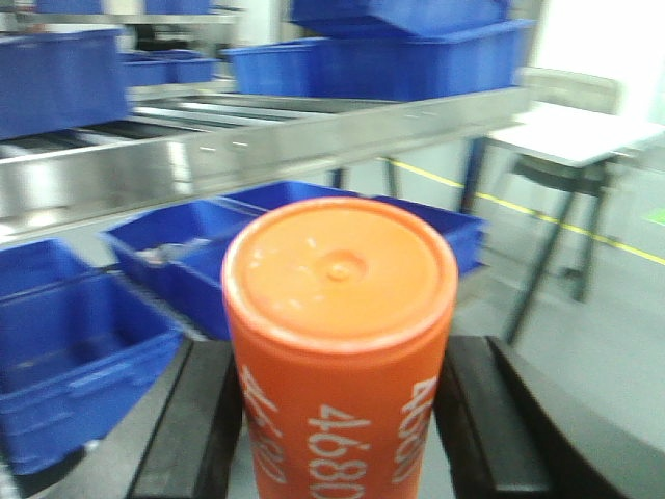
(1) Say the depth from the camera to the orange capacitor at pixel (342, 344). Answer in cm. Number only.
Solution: 8.0
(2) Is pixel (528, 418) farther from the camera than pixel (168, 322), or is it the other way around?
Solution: pixel (168, 322)
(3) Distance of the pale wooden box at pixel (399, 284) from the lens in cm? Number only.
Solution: not in the image
